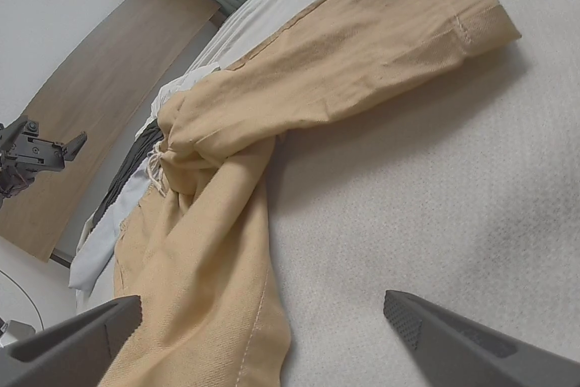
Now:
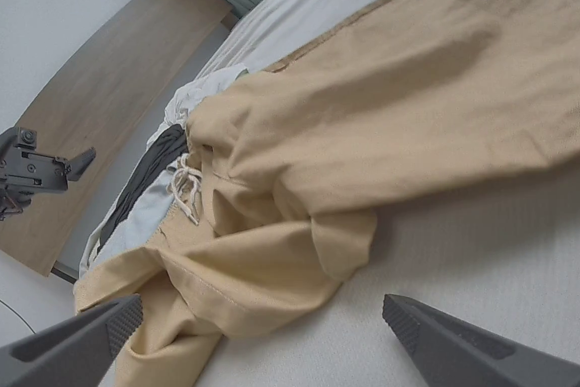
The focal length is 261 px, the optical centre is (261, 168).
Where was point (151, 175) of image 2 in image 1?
[136, 162]
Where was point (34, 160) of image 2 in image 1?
[38, 144]
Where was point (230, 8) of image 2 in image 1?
[218, 7]
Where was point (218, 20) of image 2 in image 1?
[206, 18]
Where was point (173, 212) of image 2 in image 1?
[150, 189]
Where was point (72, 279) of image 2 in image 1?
[68, 264]
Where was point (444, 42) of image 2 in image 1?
[326, 39]
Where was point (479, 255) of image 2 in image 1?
[296, 187]
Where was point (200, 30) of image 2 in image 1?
[189, 29]
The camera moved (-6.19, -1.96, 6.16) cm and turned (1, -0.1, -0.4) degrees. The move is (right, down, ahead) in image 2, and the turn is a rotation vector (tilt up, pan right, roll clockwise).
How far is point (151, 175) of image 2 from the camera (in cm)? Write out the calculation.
Same point in image 1: (136, 162)
Lens distortion: too large to triangulate
Depth ≈ 49.1 cm
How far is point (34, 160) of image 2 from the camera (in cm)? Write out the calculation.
Same point in image 1: (38, 144)
Lens distortion: too large to triangulate
Depth ≈ 26.4 cm
